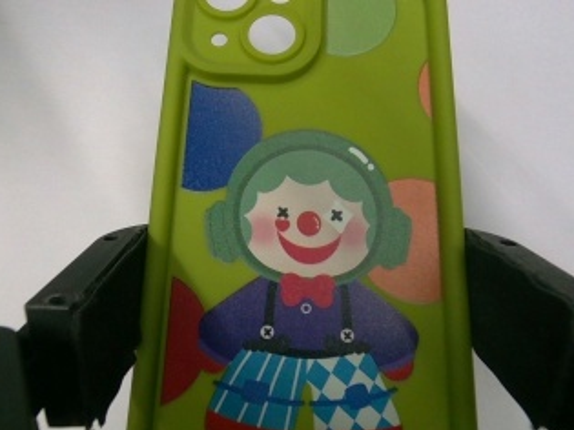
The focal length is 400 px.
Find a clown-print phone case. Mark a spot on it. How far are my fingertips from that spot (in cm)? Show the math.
Where the fingertips would meet: pixel (293, 241), depth ≈ 11.2 cm
Clown-print phone case: pixel (307, 317), depth ≈ 8.0 cm
Forward = object depth - fingertip depth = 8.0 - 11.2 = -3.2 cm
Right of the fingertips ≈ 0.0 cm
Down from the fingertips ≈ 1.4 cm
Straight-line distance = √(forward² + right² + down²) = √((-3.2)² + 0.0² + 1.4²) = 3.5 cm
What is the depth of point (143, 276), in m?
0.082
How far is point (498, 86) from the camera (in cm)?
17.0
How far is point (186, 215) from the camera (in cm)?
8.5
